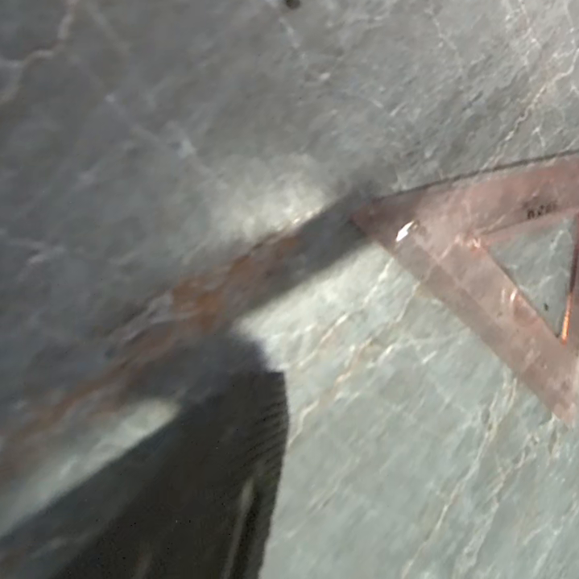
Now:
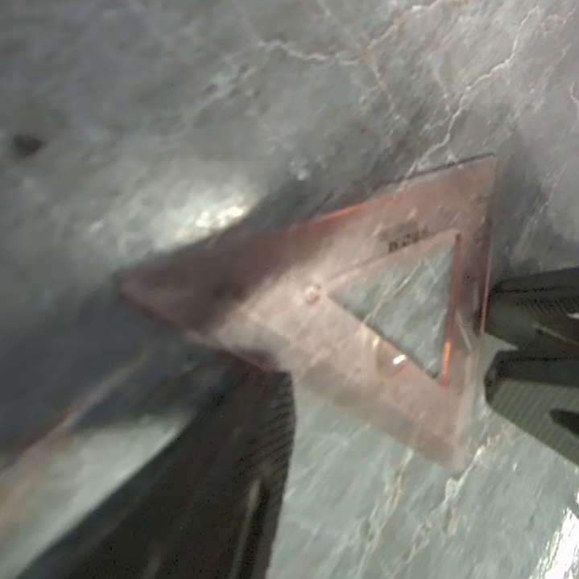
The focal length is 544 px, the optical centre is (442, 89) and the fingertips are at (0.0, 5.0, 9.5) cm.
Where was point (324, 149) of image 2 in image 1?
[477, 54]
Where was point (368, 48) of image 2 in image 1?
out of view
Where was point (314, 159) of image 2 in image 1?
[469, 61]
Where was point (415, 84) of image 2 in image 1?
[549, 14]
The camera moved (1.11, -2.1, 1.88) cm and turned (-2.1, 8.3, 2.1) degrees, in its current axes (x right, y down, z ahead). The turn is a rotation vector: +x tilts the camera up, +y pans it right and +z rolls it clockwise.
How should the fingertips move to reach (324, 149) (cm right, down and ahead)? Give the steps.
Same point in image 1: (477, 54)
Lens distortion: small
Corrected for the turn = (477, 54) rotated by (2.1, -8.3, -2.1) degrees = (396, 34)
Parallax in y = 34 - 149 = -115 px
Pixels from centre = 34 - 89 = -55 px
Depth = (focal length * move down - pixels from centre * move ahead) / parallax = (544 * (-2.1) - (-55) * 1.88) / (-115) = (-1142.4 - (-103.4)) / (-115) = -1039 / (-115) = 9.0 cm
Right of the camera = (x - centre x) * depth / focal length = (324 - 442) * 9.0 / 544 = -2.0 cm
Down from the camera = (y - centre y) * depth / focal length = (149 - 89) * 9.0 / 544 = 1.0 cm
From the fingertips = (right, down, depth) - fingertips = (-2.0, 1.0, 9.0) - (0.0, 5.0, 9.5) = (-2.0, -4.0, -0.5) cm
Would the fingertips close on that exact spot? no
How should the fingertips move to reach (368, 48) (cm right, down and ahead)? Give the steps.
Same point in image 1: out of view, so can't triangulate
Depth by eye: about 9.9 cm
Right of the camera = (x - centre x) * depth / focal length = (368 - 442) * 9.9 / 544 = -1.3 cm
Down from the camera = (y - centre y) * depth / focal length = (48 - 89) * 9.9 / 544 = -0.7 cm
From the fingertips = (right, down, depth) - fingertips = (-1.3, -0.7, 9.9) - (0.0, 5.0, 9.5) = (-1.3, -5.7, 0.4) cm
Would the fingertips close on that exact spot? no
